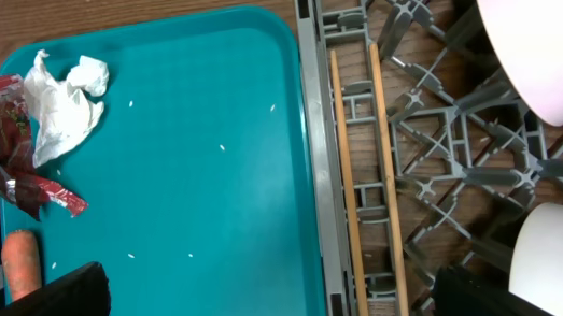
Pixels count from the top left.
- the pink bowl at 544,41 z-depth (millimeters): 172
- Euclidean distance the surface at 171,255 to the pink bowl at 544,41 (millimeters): 305
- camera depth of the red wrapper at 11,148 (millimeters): 295
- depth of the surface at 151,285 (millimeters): 316
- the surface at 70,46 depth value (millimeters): 327
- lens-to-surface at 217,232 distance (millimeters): 308
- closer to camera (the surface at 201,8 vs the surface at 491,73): surface at 491,73
